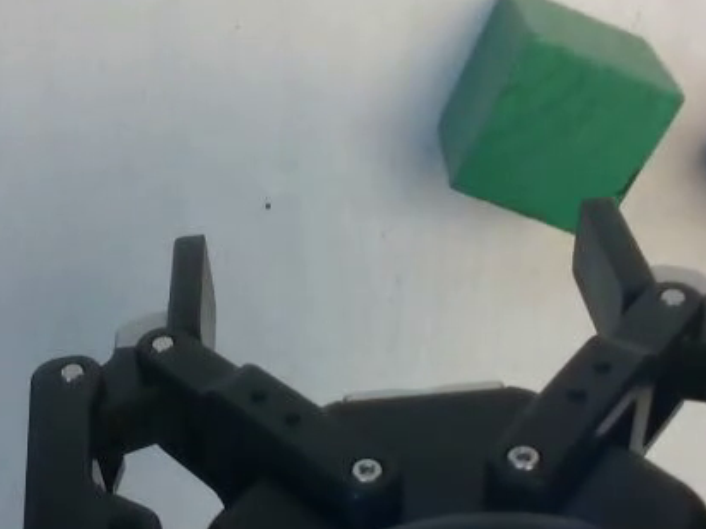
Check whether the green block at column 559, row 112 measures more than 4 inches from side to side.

No.

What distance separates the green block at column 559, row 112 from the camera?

298 millimetres or so.

